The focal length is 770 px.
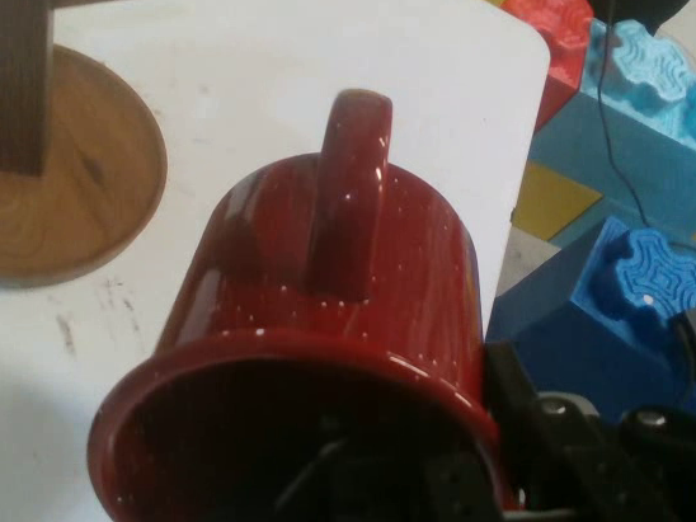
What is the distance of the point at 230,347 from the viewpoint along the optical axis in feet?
0.445

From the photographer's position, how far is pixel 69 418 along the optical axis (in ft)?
1.226

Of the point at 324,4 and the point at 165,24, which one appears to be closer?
the point at 165,24

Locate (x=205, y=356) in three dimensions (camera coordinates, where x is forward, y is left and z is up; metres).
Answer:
(0.136, 0.025, -0.017)

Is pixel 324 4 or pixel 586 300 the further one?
pixel 586 300

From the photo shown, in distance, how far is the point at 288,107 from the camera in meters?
0.505

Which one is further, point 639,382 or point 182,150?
point 639,382

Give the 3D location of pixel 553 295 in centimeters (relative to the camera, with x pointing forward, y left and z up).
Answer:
(91.7, -24.3, -4.1)

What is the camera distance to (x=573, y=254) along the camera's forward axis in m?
0.950

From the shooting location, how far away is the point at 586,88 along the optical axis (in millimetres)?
1026

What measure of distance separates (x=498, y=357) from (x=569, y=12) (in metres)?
0.962

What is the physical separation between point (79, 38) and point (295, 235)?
366 mm

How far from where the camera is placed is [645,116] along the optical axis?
1.031 meters

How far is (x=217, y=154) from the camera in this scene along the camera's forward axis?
0.469 metres

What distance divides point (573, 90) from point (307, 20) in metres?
0.579

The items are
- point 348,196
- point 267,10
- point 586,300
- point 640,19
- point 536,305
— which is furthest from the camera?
point 640,19

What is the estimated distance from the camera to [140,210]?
41.3cm

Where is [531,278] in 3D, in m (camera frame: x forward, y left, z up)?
(1.047, -0.249, -0.024)

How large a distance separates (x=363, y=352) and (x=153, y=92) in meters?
0.377

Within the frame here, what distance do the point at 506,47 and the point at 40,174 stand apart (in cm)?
37.3

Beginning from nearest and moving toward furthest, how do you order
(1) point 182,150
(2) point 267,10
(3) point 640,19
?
(1) point 182,150
(2) point 267,10
(3) point 640,19

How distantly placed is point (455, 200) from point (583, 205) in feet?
2.437

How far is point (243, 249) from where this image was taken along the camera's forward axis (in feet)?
0.535
